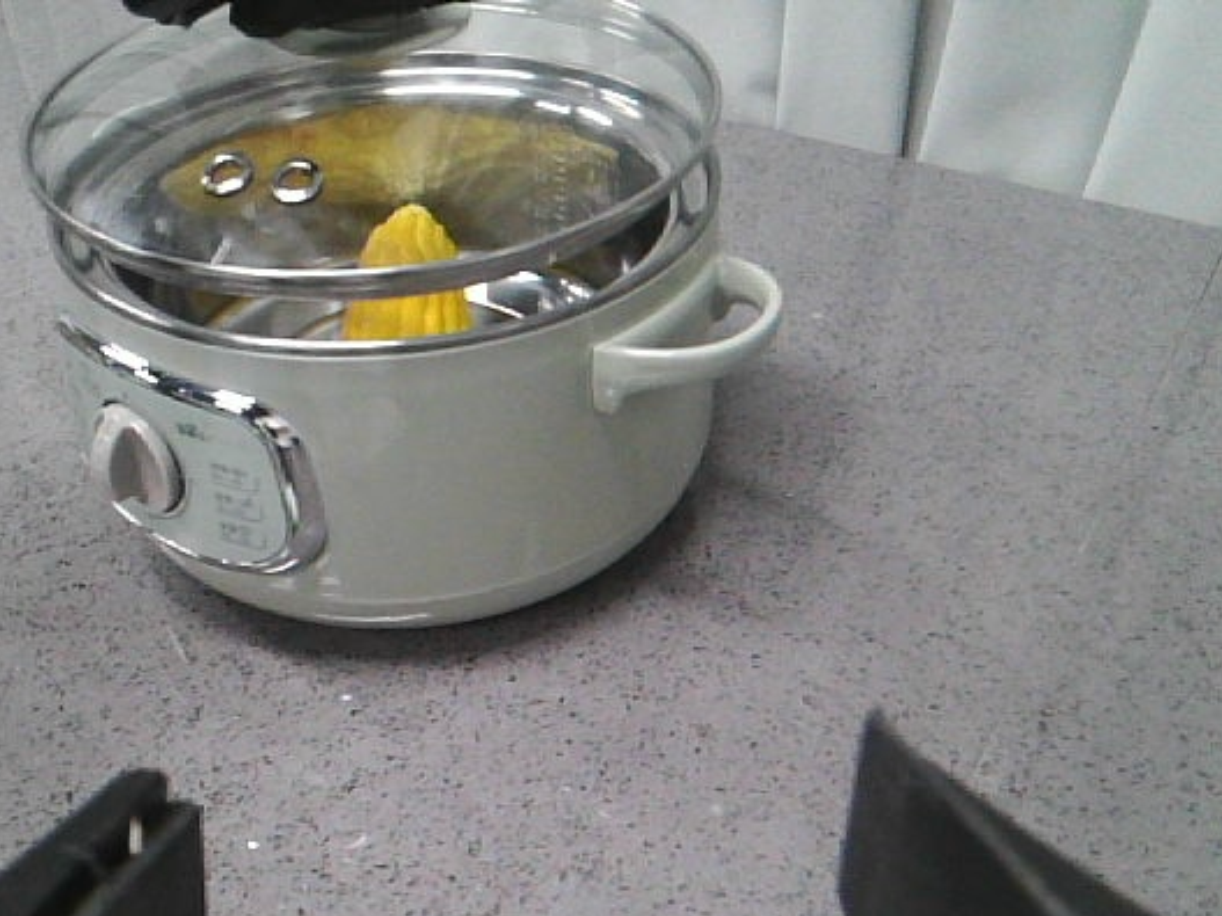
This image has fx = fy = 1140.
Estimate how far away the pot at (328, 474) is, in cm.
36.9
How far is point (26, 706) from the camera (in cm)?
40.7
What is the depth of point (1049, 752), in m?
0.377
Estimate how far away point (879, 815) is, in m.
0.105
